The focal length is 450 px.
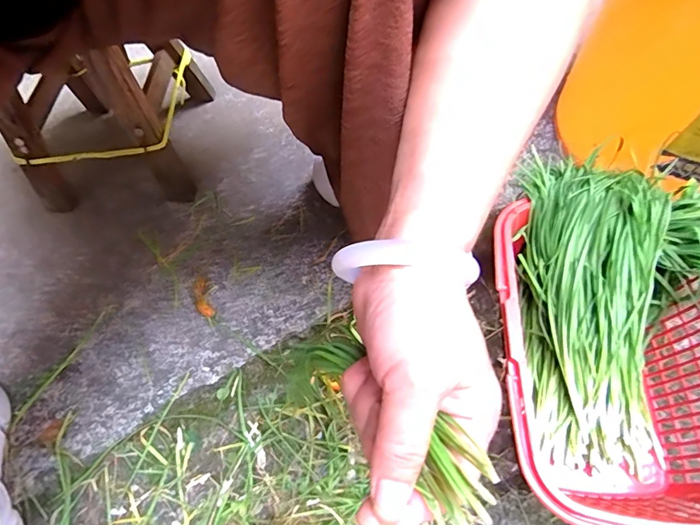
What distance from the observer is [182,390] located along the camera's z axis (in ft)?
1.555

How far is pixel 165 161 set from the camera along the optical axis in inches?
22.10

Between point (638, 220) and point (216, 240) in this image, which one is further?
point (216, 240)

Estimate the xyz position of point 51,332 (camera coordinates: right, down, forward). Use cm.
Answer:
(-35.2, 8.2, 52.4)

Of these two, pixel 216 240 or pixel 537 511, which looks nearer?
pixel 537 511

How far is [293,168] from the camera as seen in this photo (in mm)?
621

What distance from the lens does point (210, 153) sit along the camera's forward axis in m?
0.655

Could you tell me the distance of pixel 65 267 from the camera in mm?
568

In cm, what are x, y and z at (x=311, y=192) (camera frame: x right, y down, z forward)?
(-5.2, -9.3, 60.1)

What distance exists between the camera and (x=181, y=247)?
56.9cm

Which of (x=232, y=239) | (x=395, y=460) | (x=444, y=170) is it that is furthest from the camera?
(x=232, y=239)

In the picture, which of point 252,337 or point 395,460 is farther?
point 252,337

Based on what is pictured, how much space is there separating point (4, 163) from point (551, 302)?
2.504 feet

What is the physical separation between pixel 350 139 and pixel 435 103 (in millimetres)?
83

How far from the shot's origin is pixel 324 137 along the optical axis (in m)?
0.373

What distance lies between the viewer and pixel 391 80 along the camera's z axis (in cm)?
23.9

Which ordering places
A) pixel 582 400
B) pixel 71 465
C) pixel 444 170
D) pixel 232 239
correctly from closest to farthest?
pixel 444 170 → pixel 582 400 → pixel 71 465 → pixel 232 239

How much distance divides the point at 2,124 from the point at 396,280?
0.566 m

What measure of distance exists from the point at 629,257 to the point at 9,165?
0.815 meters

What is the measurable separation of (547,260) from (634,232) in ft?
0.260

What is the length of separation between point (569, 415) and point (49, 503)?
50.1cm

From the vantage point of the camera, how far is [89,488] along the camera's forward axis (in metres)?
0.444

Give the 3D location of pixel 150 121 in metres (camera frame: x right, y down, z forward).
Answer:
(-0.236, -0.166, 0.525)
